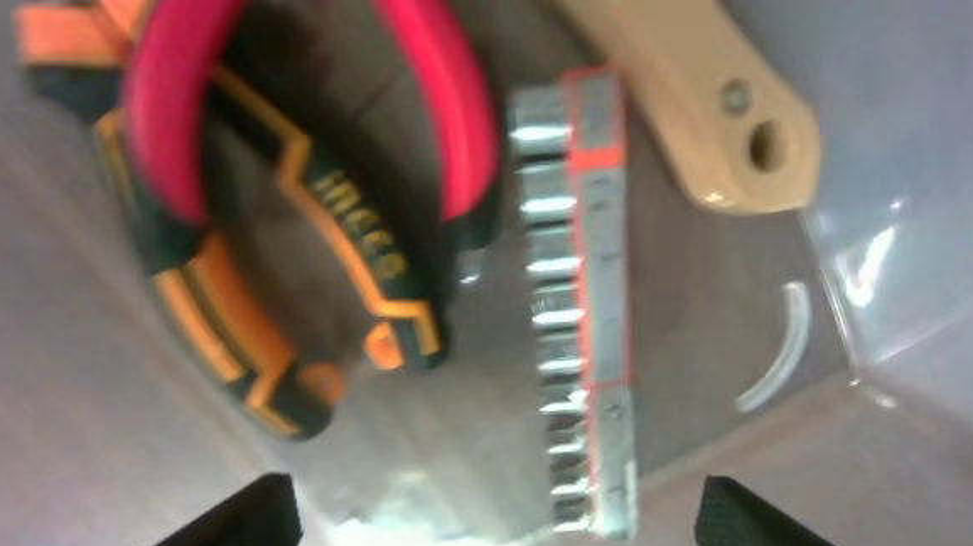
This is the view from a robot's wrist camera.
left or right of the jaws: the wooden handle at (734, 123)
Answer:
I'd say right.
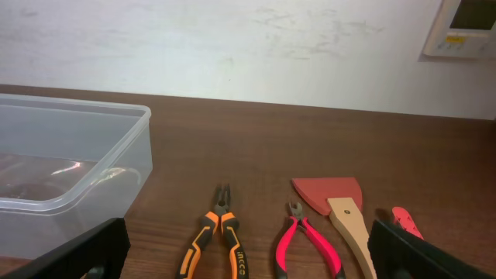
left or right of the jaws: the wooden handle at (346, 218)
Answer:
I'd say right.
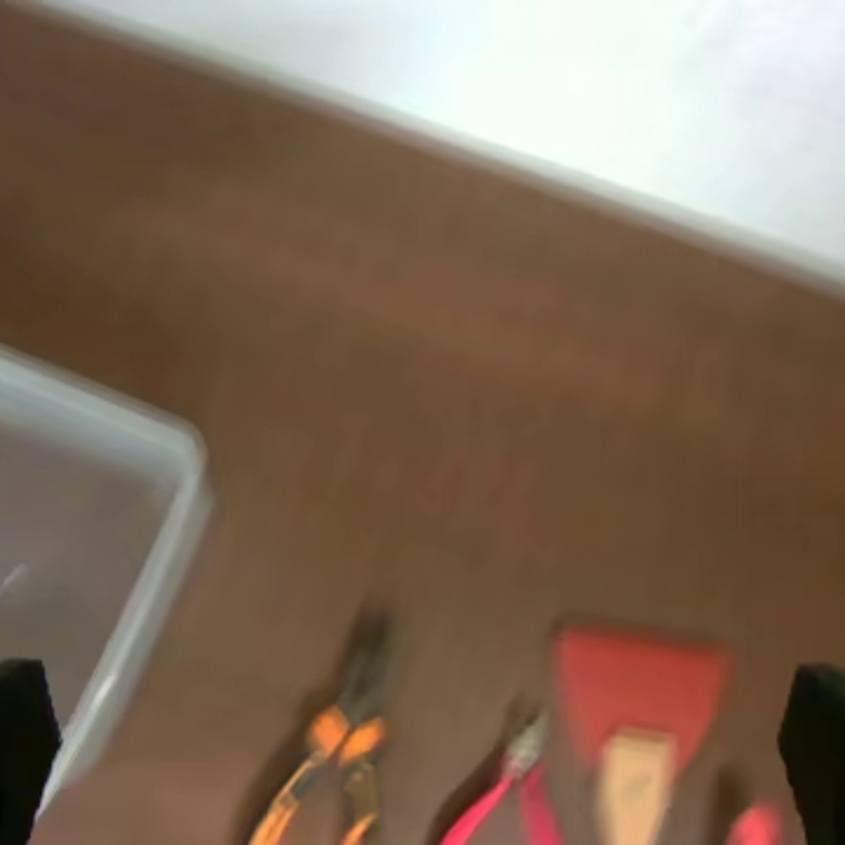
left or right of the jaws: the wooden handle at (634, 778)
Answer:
I'd say right.
